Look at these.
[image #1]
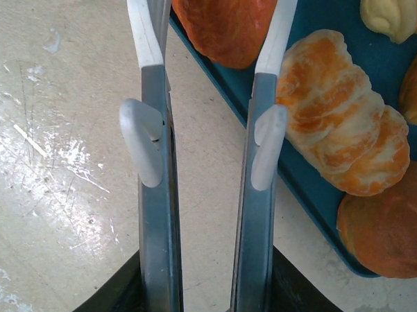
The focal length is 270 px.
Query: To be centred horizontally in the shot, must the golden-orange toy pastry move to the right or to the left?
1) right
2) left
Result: 2
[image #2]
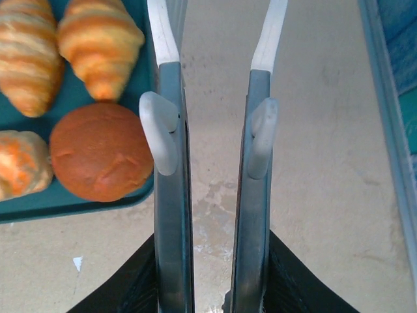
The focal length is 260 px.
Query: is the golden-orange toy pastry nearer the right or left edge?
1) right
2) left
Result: 2
